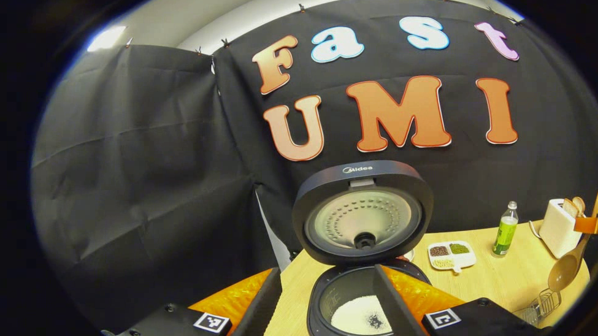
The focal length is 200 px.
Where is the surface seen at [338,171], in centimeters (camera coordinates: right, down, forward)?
(5.3, 0.6, 25.6)

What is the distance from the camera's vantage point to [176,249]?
2.060 ft

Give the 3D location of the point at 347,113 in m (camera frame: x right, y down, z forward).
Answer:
(0.190, -0.254, 0.751)

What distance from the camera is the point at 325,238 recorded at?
13.41 inches

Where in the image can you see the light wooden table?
(505,277)

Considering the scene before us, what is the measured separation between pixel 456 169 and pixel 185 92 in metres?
1.337

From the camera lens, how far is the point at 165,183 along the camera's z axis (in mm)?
682

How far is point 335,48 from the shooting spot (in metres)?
0.709

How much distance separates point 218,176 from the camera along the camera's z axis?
961mm

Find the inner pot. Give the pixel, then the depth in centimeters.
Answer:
[360, 315], 27.4 centimeters

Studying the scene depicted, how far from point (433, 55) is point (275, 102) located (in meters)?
0.768

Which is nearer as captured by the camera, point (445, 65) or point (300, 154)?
point (445, 65)

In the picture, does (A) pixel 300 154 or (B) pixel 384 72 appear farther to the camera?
(A) pixel 300 154

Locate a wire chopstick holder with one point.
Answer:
[541, 305]

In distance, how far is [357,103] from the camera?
0.713 m

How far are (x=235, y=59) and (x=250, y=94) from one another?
34.9cm

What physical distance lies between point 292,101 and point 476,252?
3.395 ft

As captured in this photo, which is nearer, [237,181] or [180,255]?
[180,255]

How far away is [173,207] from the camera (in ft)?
2.242

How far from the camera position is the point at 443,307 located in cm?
5.4

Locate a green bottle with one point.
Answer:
(505, 229)
